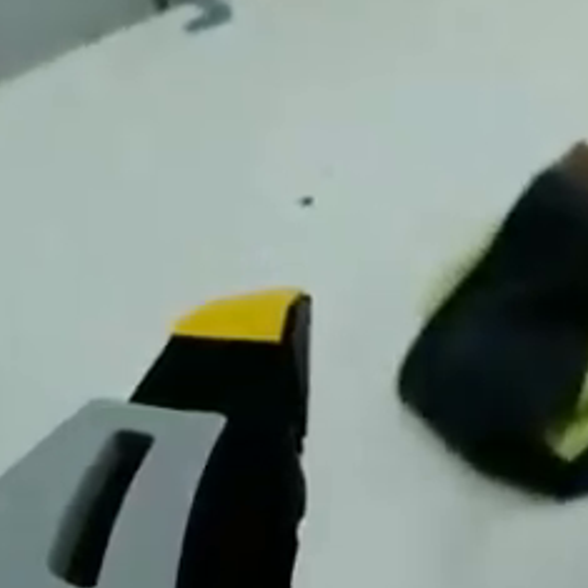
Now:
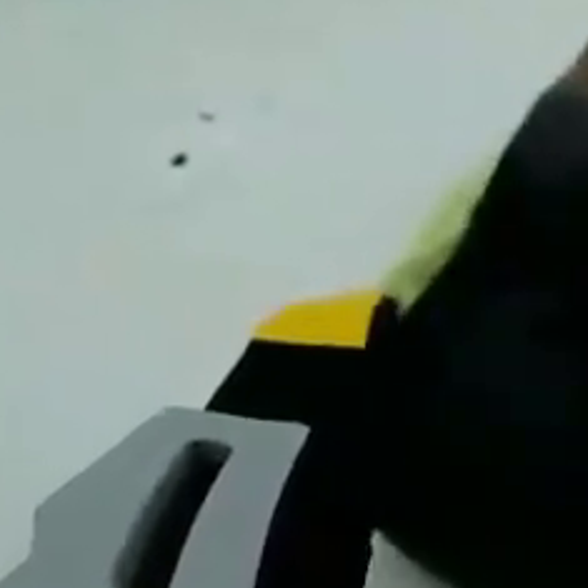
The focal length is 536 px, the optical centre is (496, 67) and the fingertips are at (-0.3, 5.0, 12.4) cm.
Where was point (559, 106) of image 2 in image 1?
[549, 183]
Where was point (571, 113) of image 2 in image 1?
[556, 188]
